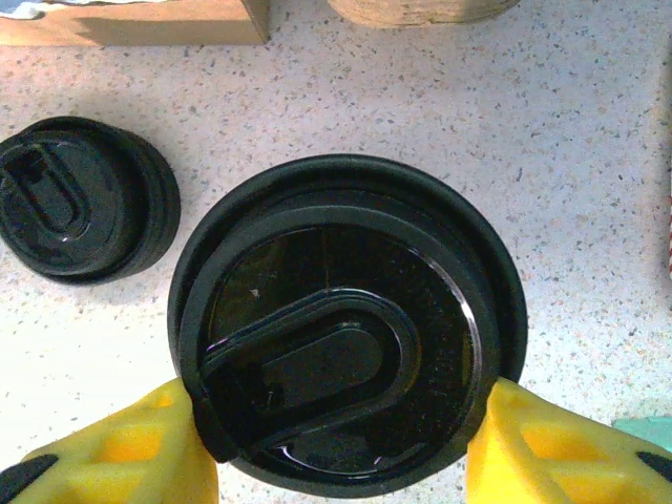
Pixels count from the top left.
From the viewpoint of this photo, the spot at 229,487 is 27 centimeters away.
As far as I can tell, the spot at 166,65 is 23 centimeters from the camera.
The distance from the camera to the spot at 457,116 is 23 centimeters.
The camera depth at the spot at 278,332 is 9 centimeters.
In the depth comparison of the spot at 612,383 and the spot at 369,209, the closer one is the spot at 369,209.
Looking through the camera, the spot at 218,118 is about 24 centimeters away.
Going straight from the spot at 457,116 to the spot at 218,118 covers 14 centimeters.
The spot at 612,383 lies at a distance from the spot at 229,487 of about 25 centimeters.
